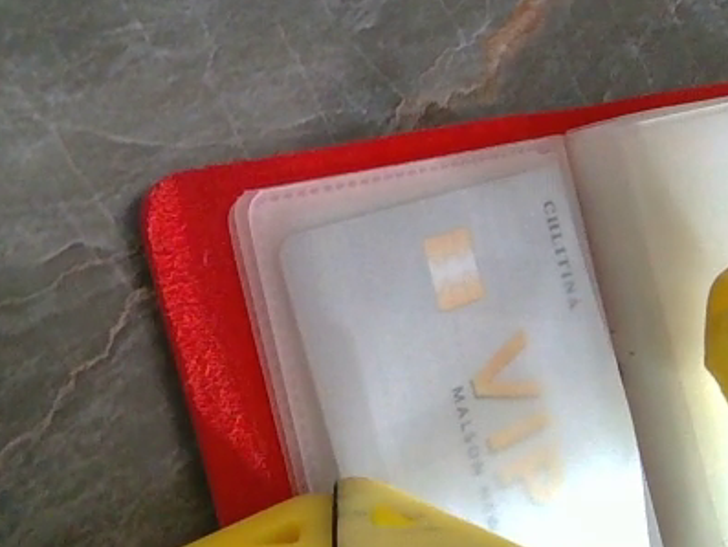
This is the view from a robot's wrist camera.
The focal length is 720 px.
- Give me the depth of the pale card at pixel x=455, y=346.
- 11 centimeters
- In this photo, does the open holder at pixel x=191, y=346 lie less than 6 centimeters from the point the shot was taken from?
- no
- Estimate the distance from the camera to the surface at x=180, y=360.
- 9 centimeters
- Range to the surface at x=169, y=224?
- 9 centimeters
